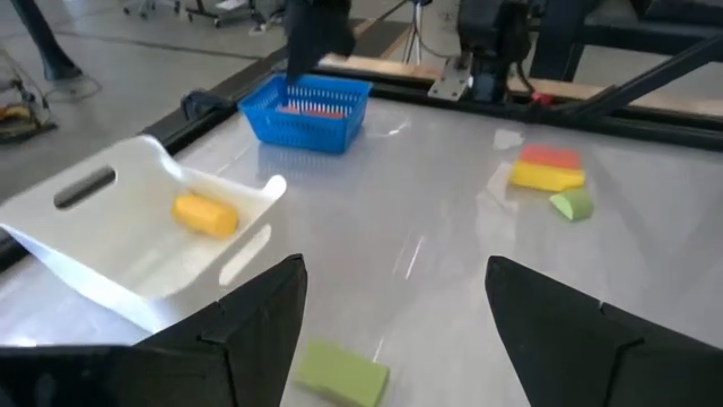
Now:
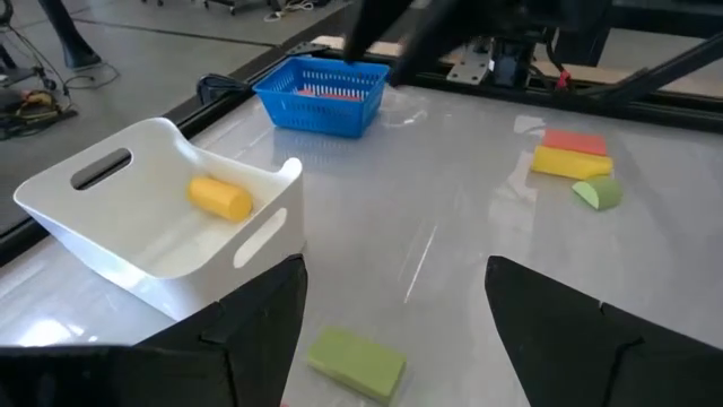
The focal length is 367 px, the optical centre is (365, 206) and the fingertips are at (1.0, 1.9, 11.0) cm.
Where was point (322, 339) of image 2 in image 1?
[309, 352]
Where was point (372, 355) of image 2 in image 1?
[357, 368]
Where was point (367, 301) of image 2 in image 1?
[354, 313]
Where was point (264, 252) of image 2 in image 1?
[251, 268]
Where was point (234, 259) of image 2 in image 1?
[220, 276]
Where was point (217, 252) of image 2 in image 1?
[203, 269]
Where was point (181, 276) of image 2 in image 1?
[166, 294]
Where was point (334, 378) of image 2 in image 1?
[319, 392]
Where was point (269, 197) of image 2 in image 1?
[254, 214]
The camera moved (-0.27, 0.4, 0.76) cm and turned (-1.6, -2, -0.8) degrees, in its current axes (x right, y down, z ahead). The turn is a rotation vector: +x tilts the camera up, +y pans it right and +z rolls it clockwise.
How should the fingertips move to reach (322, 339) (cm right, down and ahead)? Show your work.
Same point in image 1: (309, 352)
Lens distortion: small
With the camera's turn undone = (309, 352) rotated by (1.6, 2, 0.8) degrees = (321, 339)
Parallax in x = 321 - 322 = -1 px, too small to triangulate
Depth by eye ≈ 25.5 cm
Right of the camera = (x - centre x) · depth / focal length = (322 - 365) · 25.5 / 367 = -3.0 cm
Down from the camera = (y - centre y) · depth / focal length = (339 - 206) · 25.5 / 367 = 9.2 cm
Offset = (right, down, depth) - fingertips = (-3.0, 9.2, 25.5) - (1.0, 1.9, 11.0) = (-4.0, 7.3, 14.5) cm
Between the fingers? no
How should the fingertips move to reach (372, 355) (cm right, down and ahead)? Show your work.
Same point in image 1: (357, 368)
Lens distortion: small
With the camera's turn undone = (357, 368) rotated by (1.6, 2, 0.8) degrees = (368, 356)
Parallax in x = 368 - 372 = -4 px, too small to triangulate
Depth by eye ≈ 24.6 cm
Right of the camera = (x - centre x) · depth / focal length = (372 - 365) · 24.6 / 367 = 0.5 cm
Down from the camera = (y - centre y) · depth / focal length = (355 - 206) · 24.6 / 367 = 10.0 cm
Offset = (right, down, depth) - fingertips = (0.5, 10.0, 24.6) - (1.0, 1.9, 11.0) = (-0.5, 8.1, 13.6) cm
Between the fingers? no
